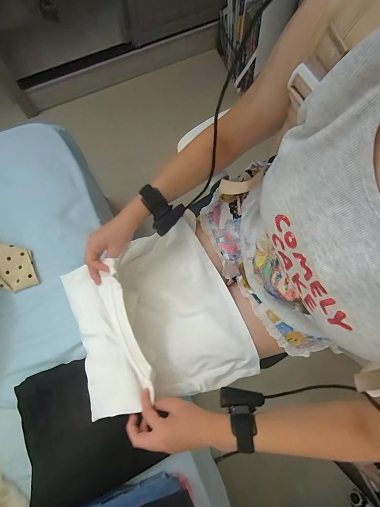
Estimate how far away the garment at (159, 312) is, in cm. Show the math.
Endpoints: (90, 413), (257, 350)
Physical size ~ 35.0 cm
Size in pixels = sqrt((257 - 90)**2 + (413 - 350)**2) = 178 px
Focal length ~ 260 px
Depth = focal length * physical size / size in pixels = 260 * 35.0 / 178 = 51.1 cm
